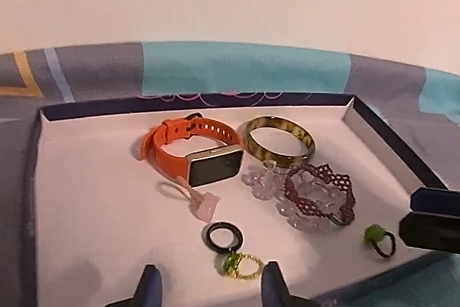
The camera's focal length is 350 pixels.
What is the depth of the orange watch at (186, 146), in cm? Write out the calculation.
Actual size ≈ 7.0 cm
Edges: (149, 131), (239, 168)
Size in the image = √((239 − 149)² + (168 − 131)²) = 97 px
Depth = focal length × actual size ÷ size in the image = 350 × 7.0 ÷ 97 = 25.3 cm
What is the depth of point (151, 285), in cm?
10.5
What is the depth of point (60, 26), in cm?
28.0
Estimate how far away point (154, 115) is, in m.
0.271
